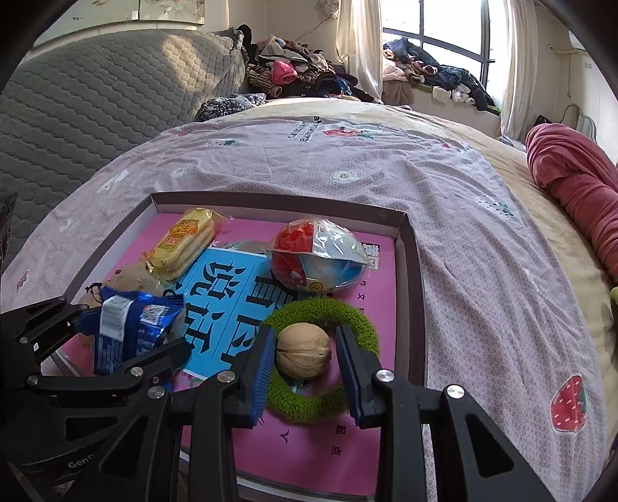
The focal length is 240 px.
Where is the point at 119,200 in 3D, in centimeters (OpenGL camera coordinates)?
(-32.6, 12.1, -30.4)

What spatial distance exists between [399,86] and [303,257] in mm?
2501

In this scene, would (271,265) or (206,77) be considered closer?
(271,265)

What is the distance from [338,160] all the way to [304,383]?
31.3 cm

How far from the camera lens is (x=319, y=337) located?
126 mm

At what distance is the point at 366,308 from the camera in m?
0.168

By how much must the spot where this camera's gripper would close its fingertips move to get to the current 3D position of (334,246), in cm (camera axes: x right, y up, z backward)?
(1.6, 5.1, -2.0)

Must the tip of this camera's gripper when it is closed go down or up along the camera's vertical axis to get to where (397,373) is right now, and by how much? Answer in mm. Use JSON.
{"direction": "down", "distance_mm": 28}

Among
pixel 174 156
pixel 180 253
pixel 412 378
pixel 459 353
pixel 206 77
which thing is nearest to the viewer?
pixel 412 378

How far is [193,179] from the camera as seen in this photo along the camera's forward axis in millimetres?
311

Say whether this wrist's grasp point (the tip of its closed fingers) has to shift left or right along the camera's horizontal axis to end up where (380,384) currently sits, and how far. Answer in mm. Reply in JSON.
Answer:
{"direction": "right", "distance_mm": 24}

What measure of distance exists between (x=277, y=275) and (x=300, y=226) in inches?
1.50

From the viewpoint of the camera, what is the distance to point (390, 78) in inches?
62.50

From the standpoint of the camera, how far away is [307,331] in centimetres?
12.7

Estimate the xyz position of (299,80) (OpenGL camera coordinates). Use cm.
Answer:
(-4.9, 125.6, -120.1)

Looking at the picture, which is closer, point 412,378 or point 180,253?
point 412,378

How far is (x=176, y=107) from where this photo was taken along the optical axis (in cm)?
70.8

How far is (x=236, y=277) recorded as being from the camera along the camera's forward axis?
0.626 ft

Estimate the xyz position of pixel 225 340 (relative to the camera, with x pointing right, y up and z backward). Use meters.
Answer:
(-0.056, -0.049, -0.153)

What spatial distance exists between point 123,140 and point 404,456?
0.946m

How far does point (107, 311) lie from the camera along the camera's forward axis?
105 millimetres

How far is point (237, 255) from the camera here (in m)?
0.208

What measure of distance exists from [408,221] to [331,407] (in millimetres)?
162

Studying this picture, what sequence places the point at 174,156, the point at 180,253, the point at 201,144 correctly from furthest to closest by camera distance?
the point at 201,144 → the point at 174,156 → the point at 180,253

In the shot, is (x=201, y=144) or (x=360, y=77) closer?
(x=201, y=144)

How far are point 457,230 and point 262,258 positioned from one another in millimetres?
213

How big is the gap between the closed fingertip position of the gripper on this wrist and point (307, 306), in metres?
0.023
